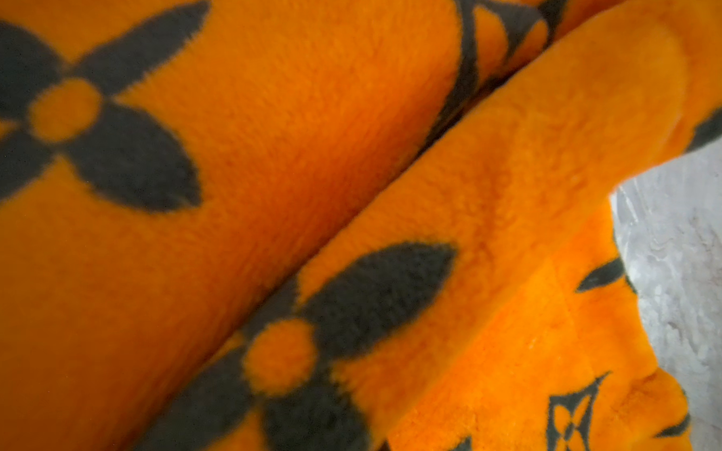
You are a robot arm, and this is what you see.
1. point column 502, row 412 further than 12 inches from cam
No.
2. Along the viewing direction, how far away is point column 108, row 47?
Around 2.4 inches.
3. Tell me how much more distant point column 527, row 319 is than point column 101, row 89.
Around 3.0 inches.
